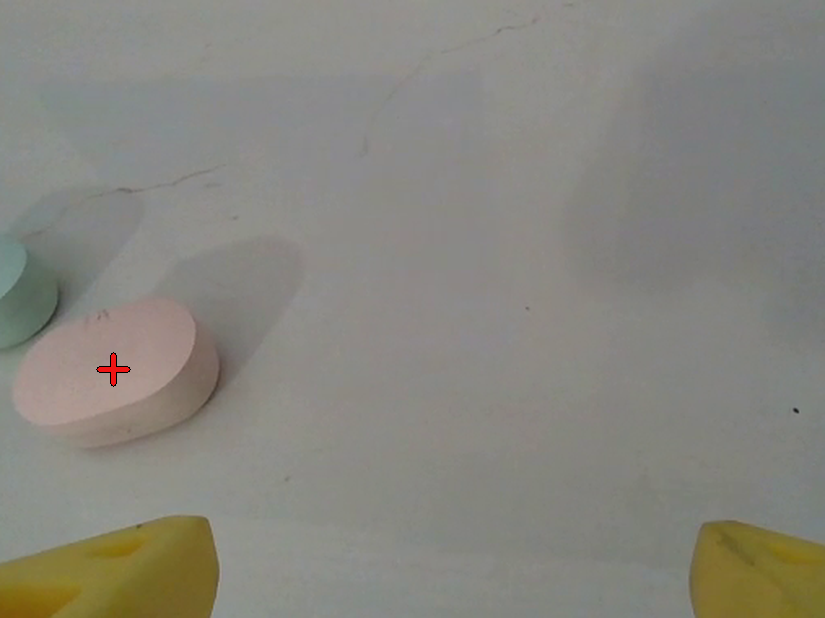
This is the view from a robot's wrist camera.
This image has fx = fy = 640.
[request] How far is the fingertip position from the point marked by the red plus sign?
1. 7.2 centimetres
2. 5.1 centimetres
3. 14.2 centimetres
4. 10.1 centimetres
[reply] 3.
